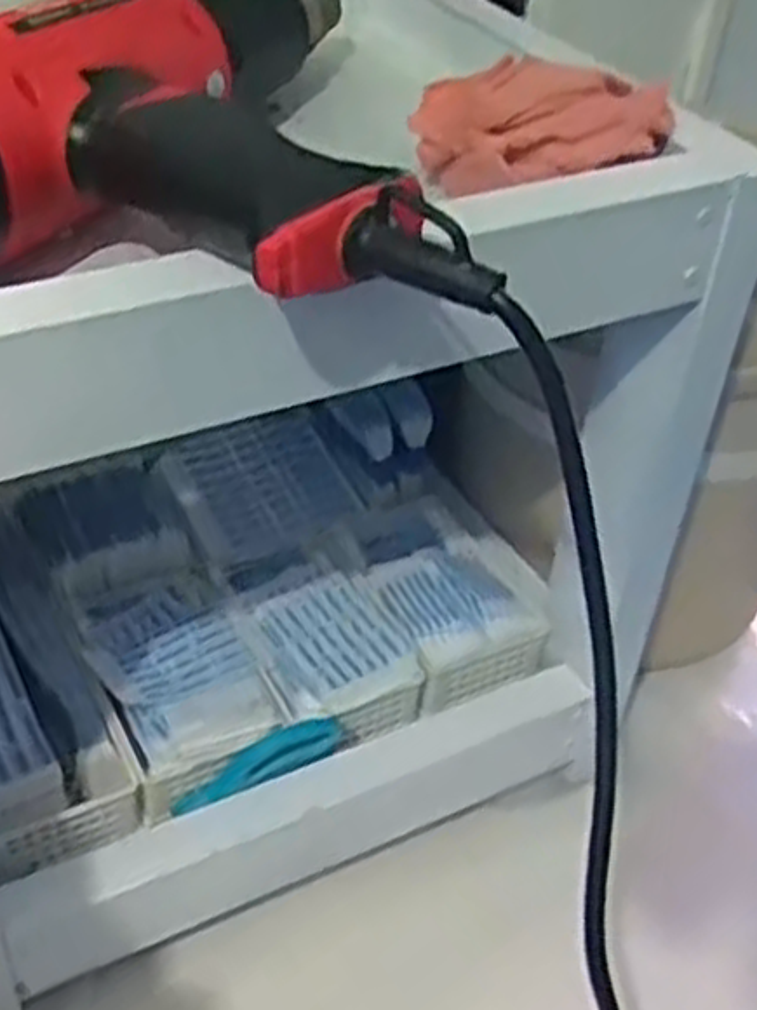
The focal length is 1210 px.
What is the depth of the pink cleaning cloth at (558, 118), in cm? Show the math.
Endpoints: (416, 140), (666, 89)
Physical span ≈ 9.8 cm
Span in pixels = √((666 - 416)² + (140 - 89)²) = 255 px
Distance from the camera = focal length · physical span / span in pixels = 1210 · 9.8 / 255 = 46.5 cm
